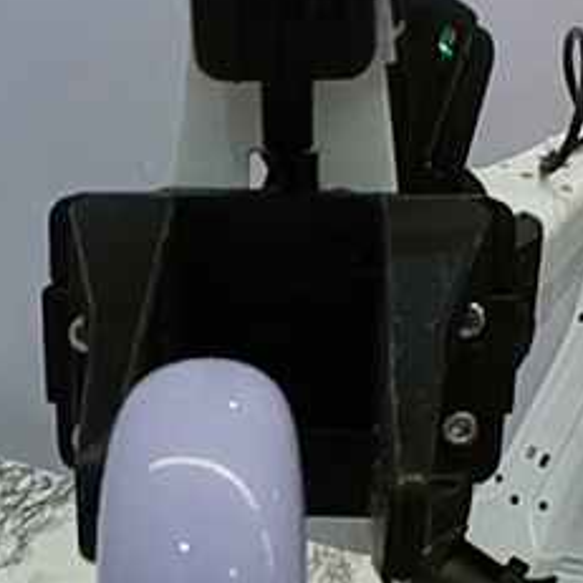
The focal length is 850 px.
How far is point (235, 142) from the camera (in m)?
0.187
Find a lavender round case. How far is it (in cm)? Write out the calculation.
Position in the image: (203, 543)
Edge pixels: (99, 574), (304, 569)
Apparent span = √((304 - 99)² + (574 - 569)²) = 205 px
True span ≈ 2.0 cm
Distance = focal length · true span / apparent span = 850 · 2.0 / 205 = 8.3 cm
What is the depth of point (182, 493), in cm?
8.0
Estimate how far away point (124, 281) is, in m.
0.141
